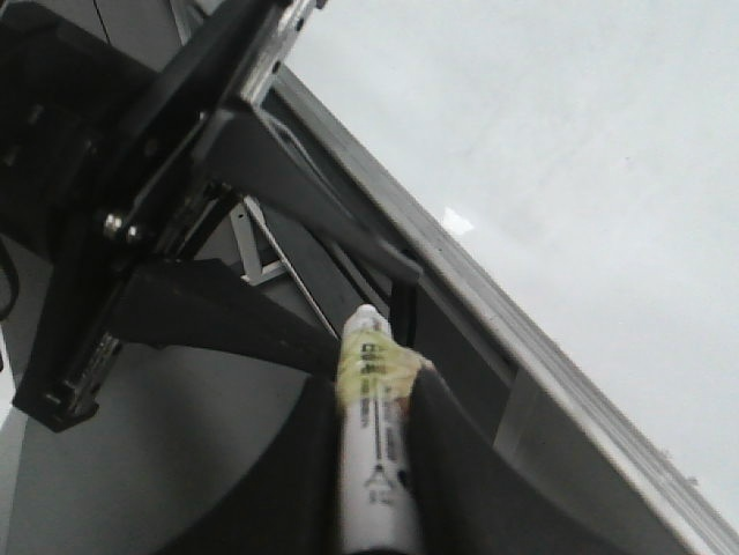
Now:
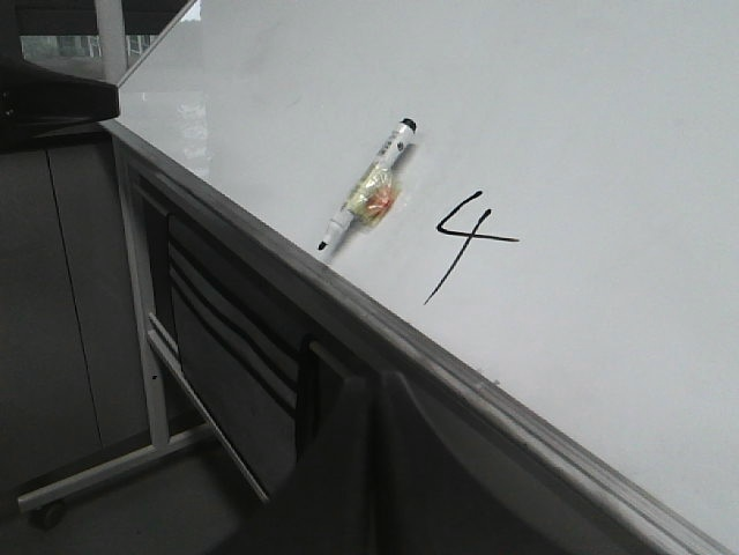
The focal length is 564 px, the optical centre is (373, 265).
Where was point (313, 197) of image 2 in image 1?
[415, 98]
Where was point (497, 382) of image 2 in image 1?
[693, 480]
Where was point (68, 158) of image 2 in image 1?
out of view
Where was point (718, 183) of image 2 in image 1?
out of view
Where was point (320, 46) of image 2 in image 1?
out of view
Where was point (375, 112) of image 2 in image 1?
out of view
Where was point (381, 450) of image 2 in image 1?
on the gripper
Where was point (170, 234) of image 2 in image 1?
hidden
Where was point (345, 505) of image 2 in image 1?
on the gripper
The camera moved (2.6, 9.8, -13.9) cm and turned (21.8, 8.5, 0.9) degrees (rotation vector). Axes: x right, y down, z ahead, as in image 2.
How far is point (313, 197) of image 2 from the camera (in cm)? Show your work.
In image 1: (415, 98)
Lens distortion: small
Corrected for the turn = (415, 98) rotated by (-21.8, -8.5, -0.9) degrees = (329, 318)
Parallax in y = 318 − 197 = 121 px
Pixels from centre = 318 − 265 = 53 px
Depth = (focal length × move down − pixels from centre × move ahead) / parallax = (564 × 9.8 − 53 × (-13.9)) / 121 = (5527.2 − (-736.7)) / 121 = 6263.9 / 121 = 51.8 cm
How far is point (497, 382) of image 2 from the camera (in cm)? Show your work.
In image 1: (693, 480)
Lens distortion: small
Corrected for the turn = (693, 480) rotated by (-21.8, -8.5, -0.9) degrees = (659, 745)
Parallax in y = 745 − 382 = 363 px
Pixels from centre = 745 − 265 = 480 px
Depth = (focal length × move down − pixels from centre × move ahead) / parallax = (564 × 9.8 − 480 × (-13.9)) / 363 = (5527.2 − (-6672)) / 363 = 12199.2 / 363 = 33.6 cm
